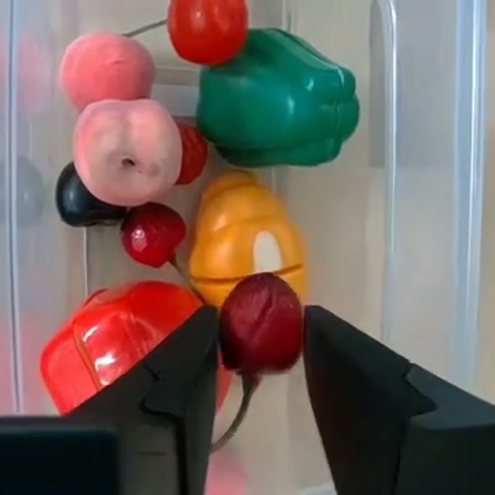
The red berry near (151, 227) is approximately 0.8 inches in width.
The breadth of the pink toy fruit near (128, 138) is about 1.2 inches.
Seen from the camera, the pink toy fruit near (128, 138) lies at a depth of 4.9 inches.
